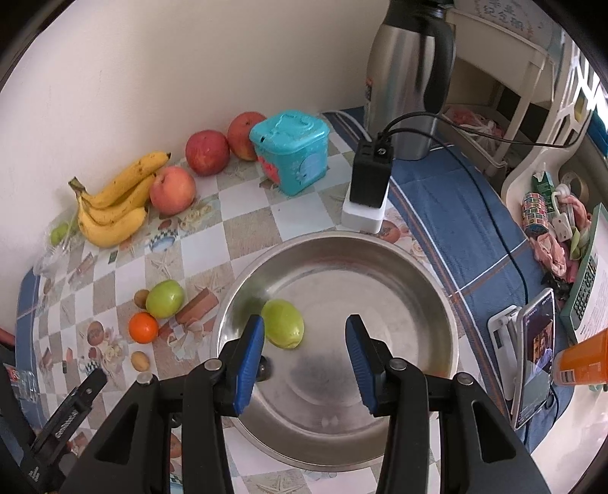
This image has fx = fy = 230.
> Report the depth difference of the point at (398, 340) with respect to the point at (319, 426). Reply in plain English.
Behind the point at (319, 426), at a greater camera distance, sits the point at (398, 340), by 3.0 centimeters.
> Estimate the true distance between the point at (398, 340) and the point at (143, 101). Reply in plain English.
Straight-line distance, the point at (398, 340) to the point at (143, 101): 49.8 centimeters.
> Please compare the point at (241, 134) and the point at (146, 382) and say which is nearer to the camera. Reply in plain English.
Comparing how far the point at (241, 134) and the point at (146, 382) are from the camera, the nearer is the point at (146, 382).
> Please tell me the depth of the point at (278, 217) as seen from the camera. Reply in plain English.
Looking through the camera, the point at (278, 217) is about 28.9 centimeters away.
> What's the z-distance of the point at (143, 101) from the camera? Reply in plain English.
The picture puts the point at (143, 101) at a depth of 24.7 centimeters.
